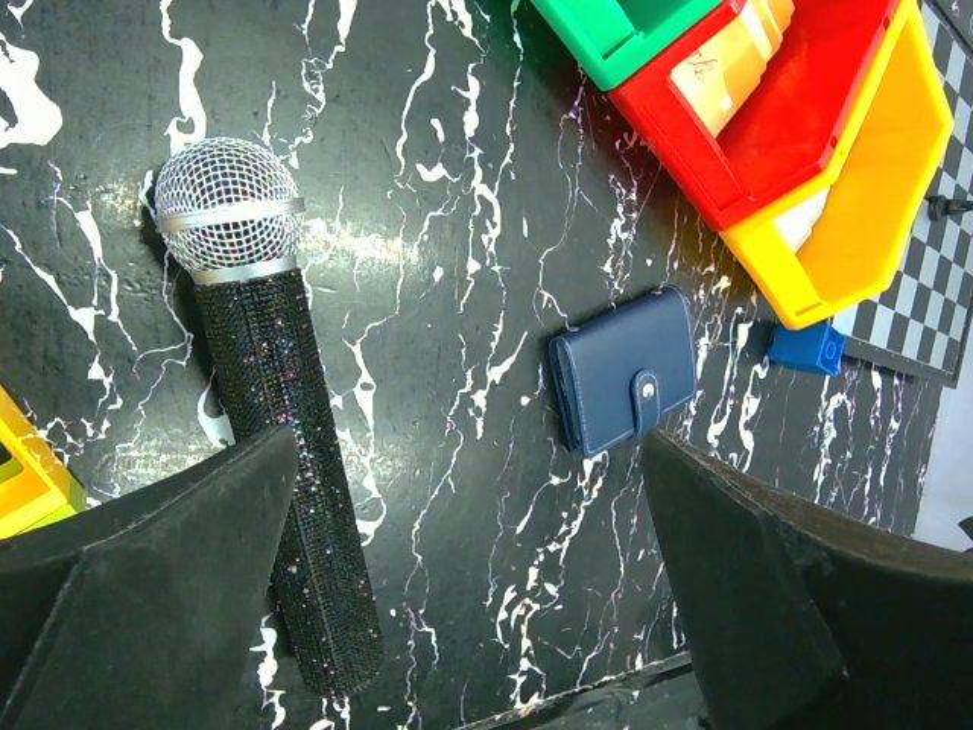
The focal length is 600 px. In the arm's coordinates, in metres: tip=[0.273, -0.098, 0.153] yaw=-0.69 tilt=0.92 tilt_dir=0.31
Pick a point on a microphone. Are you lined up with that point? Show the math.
Microphone: pixel (274, 411)
Where the gripper would land, going straight down: (315, 385)
Gap right in the image: about -0.016 m
Gap up in the image: about -0.008 m
Image right, in the arm's axes = (cos(yaw), sin(yaw)) = (cos(-0.69), sin(-0.69)) = (0.771, -0.637)
Image up, in the arm's axes = (-sin(yaw), cos(yaw)) = (0.637, 0.771)
Move = gap right * image right + gap up * image up = -0.016 * (0.771, -0.637) + (-0.008) * (0.637, 0.771) = (-0.017, 0.004) m
Target = tip + move = (0.273, -0.098) + (-0.017, 0.004) = (0.256, -0.094) m
Distance to move = sqrt((-0.017)^2 + 0.004^2) = 0.017 m
Lined up (within 0.02 m)? 0.017 < 0.02, so yes
